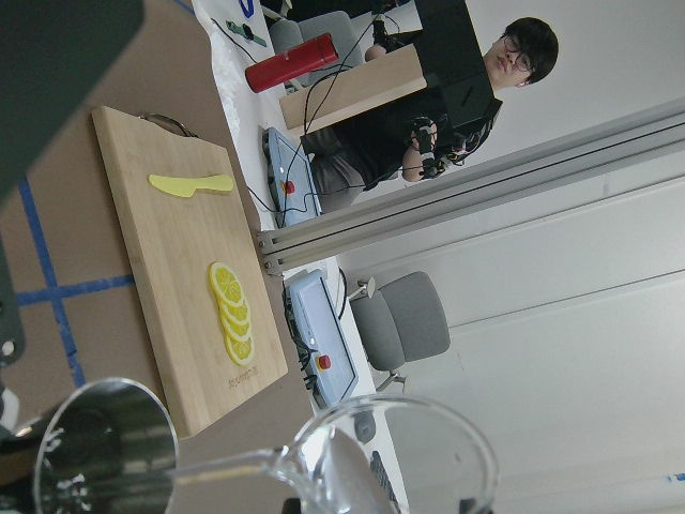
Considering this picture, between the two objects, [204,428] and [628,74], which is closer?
[204,428]

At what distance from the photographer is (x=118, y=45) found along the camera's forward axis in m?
0.084

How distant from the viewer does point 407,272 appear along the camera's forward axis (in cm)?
263.4

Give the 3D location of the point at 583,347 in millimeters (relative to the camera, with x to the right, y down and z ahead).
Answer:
(1184, 455, 2440)

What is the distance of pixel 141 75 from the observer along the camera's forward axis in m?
0.589

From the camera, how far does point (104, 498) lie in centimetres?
15.9

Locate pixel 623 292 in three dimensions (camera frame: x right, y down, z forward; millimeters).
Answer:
(1340, 180, 2370)

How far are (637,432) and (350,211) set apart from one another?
2.401 metres

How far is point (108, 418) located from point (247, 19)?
136.2cm

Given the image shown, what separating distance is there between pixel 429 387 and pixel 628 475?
1.041 metres

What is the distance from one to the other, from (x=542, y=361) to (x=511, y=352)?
153mm

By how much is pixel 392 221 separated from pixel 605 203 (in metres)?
2.054

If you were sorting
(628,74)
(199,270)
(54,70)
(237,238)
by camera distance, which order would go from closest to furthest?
(54,70) → (199,270) → (237,238) → (628,74)

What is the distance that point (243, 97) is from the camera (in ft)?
3.729

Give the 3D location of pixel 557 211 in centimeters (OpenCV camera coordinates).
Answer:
(104.1, -21.4, 241.7)

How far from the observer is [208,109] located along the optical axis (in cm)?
72.6

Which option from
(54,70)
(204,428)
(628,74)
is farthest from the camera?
(628,74)

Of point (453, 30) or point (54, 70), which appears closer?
point (54, 70)

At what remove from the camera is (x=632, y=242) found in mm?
2342

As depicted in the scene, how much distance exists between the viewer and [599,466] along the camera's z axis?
96.93 inches

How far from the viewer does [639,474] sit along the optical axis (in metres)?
2.412

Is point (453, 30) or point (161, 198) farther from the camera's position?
point (453, 30)

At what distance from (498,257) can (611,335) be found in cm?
65.2
